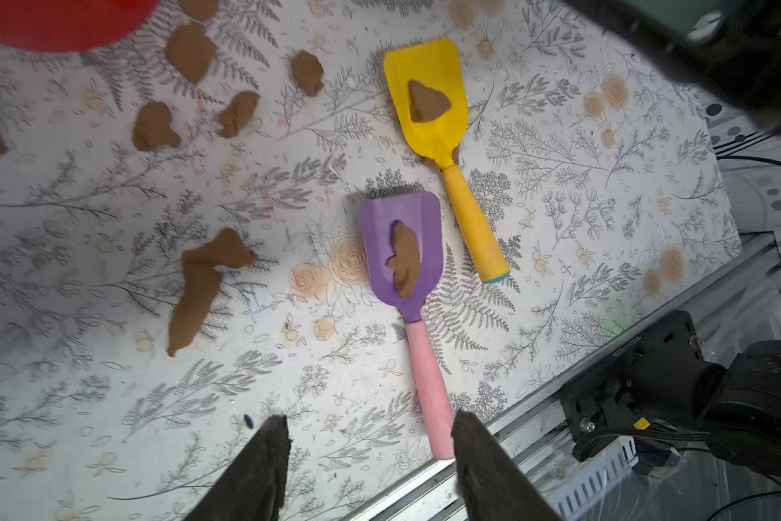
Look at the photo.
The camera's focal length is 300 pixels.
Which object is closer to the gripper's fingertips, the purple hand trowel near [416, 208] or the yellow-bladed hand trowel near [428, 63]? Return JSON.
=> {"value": "purple hand trowel"}
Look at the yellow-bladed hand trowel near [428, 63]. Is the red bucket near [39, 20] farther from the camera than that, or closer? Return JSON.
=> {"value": "closer"}
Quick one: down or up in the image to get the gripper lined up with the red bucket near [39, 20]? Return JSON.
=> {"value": "up"}
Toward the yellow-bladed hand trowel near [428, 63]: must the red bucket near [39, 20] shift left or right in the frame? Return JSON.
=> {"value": "right"}
